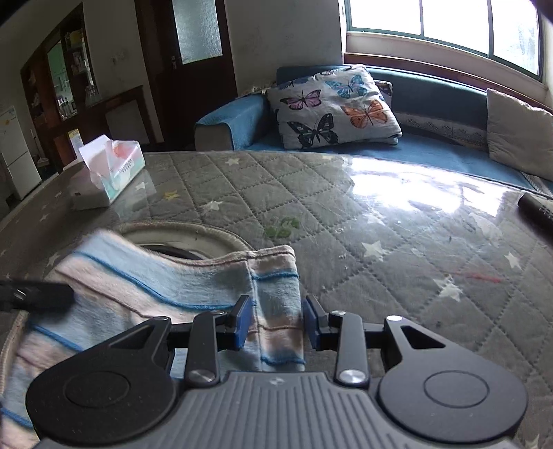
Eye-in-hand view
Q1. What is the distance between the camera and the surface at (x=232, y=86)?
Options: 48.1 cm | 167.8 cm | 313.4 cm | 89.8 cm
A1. 167.8 cm

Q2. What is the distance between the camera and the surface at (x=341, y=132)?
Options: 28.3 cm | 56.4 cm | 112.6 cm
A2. 112.6 cm

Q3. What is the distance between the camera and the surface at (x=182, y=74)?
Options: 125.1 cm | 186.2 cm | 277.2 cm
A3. 186.2 cm

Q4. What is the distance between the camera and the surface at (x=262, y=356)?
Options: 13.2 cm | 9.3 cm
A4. 13.2 cm

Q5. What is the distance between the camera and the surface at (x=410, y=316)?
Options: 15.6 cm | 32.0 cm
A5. 15.6 cm

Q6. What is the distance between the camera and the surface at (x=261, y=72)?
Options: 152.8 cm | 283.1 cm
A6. 152.8 cm

